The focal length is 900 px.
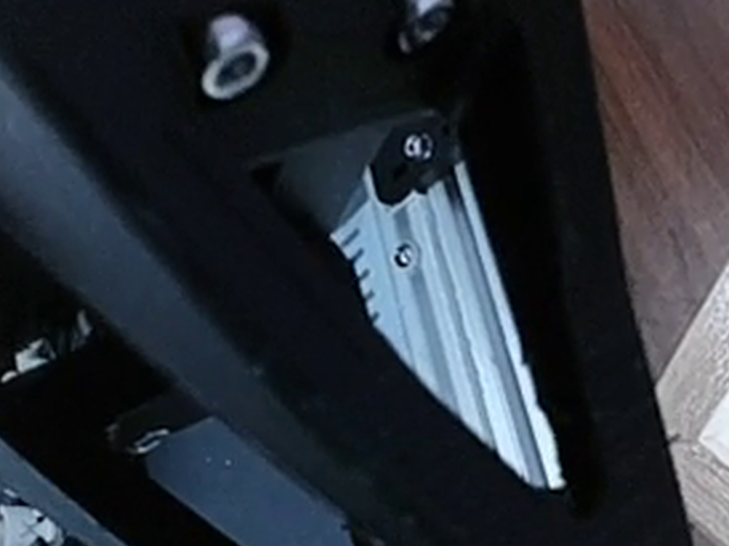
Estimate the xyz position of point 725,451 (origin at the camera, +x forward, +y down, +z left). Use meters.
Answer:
(0.231, 0.049, -0.099)

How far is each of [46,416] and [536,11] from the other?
8.4 centimetres

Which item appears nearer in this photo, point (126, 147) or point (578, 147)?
point (126, 147)

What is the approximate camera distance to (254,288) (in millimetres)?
65

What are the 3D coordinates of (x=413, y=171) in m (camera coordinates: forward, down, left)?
(0.383, -0.043, -0.021)

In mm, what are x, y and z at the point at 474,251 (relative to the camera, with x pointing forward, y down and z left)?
(357, -8, -44)

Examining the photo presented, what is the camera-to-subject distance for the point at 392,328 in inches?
15.23

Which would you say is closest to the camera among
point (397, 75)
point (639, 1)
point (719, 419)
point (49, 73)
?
point (49, 73)

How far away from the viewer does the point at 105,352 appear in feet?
0.423

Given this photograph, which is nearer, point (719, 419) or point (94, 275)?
point (94, 275)

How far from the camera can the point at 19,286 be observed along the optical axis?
0.109m

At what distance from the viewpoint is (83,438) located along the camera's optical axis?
0.121m

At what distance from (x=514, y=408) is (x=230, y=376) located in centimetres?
27.2

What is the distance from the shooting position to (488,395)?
0.340m

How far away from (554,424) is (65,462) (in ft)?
0.230

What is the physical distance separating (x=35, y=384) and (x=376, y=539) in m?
0.071

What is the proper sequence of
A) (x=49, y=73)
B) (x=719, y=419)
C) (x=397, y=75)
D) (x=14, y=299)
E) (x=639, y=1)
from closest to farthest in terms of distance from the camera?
(x=49, y=73), (x=397, y=75), (x=14, y=299), (x=719, y=419), (x=639, y=1)

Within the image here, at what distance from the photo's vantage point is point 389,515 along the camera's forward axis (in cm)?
6.9

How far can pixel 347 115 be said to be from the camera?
3.12 inches

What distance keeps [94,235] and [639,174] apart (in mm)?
265

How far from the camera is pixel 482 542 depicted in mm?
69

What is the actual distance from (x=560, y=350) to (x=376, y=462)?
24 millimetres
